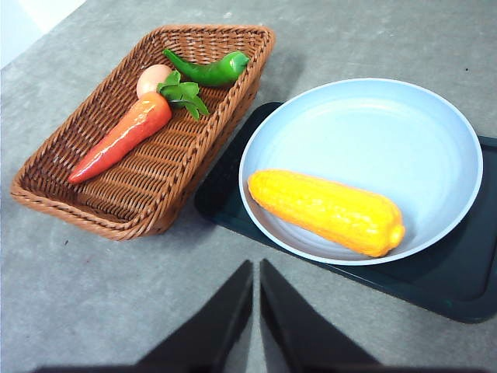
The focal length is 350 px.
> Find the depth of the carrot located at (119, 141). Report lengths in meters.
The carrot located at (119, 141) has a depth from the camera of 0.386 m.
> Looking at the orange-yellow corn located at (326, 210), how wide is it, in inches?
For the orange-yellow corn located at (326, 210), the width is 1.7 in.
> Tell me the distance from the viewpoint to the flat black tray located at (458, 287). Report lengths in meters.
The camera sees the flat black tray located at (458, 287) at a depth of 0.243 m.
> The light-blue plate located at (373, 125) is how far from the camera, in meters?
The camera is separated from the light-blue plate located at (373, 125) by 0.340 m.
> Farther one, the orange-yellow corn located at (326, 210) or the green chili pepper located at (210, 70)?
Checking the orange-yellow corn located at (326, 210) against the green chili pepper located at (210, 70), the farther from the camera turns out to be the green chili pepper.
